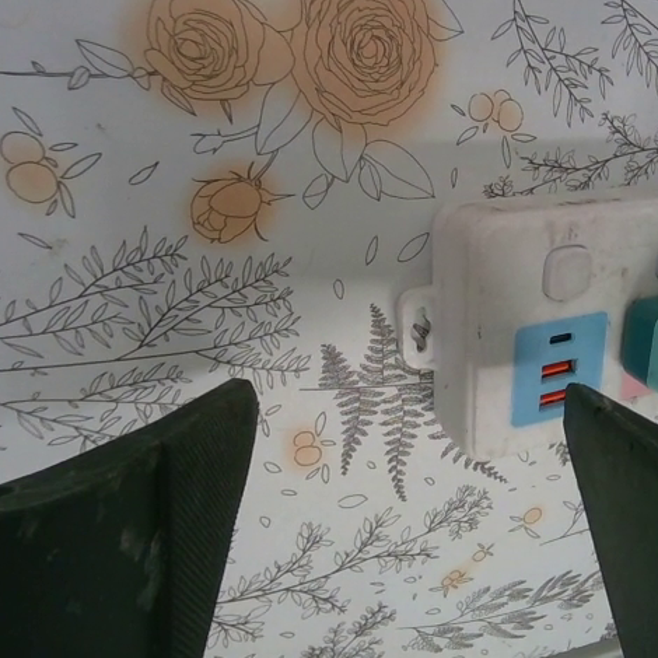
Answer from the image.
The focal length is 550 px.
To be in line with the strip at (591, 266), the fingertips should slide 5.3 centimetres to the right.
The range from the camera to the strip at (591, 266) is 16.0 centimetres.
